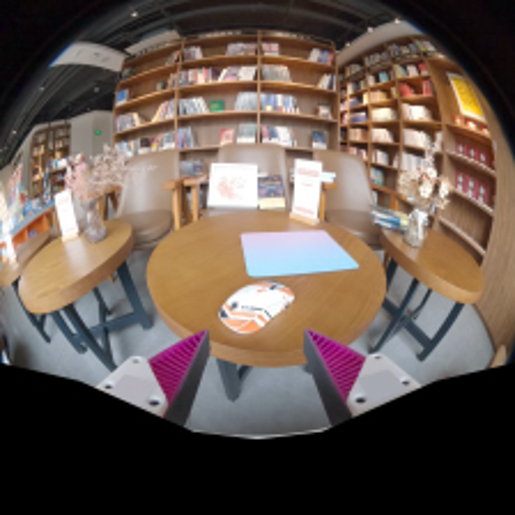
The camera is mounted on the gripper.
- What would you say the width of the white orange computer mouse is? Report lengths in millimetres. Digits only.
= 63
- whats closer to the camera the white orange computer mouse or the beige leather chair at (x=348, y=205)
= white orange computer mouse
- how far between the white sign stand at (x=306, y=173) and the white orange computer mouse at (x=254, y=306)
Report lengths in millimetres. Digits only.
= 505
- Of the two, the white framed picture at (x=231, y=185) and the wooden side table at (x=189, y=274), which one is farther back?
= white framed picture
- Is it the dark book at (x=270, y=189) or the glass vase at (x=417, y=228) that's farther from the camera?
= dark book
